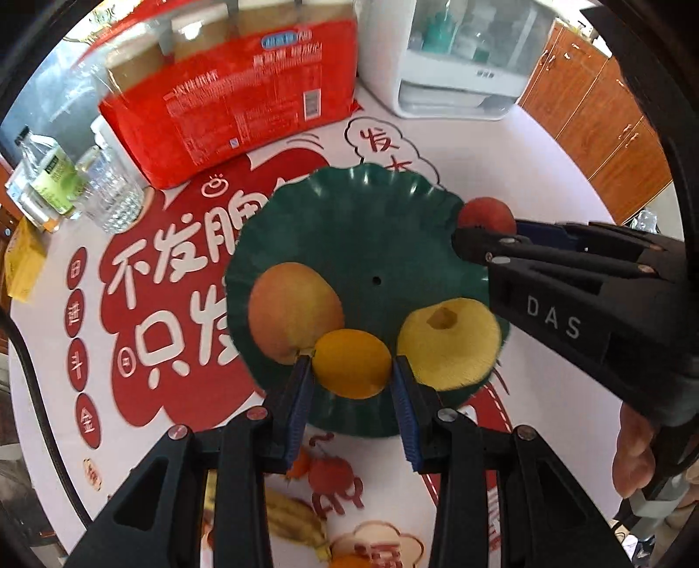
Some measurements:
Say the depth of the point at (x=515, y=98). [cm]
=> 27.9cm
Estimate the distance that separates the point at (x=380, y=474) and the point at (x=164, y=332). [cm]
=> 22.7cm
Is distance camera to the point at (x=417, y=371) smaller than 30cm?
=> yes
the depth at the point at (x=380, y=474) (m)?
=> 0.181m
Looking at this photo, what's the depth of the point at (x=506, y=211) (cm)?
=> 12.1cm
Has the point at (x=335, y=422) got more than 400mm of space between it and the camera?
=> no
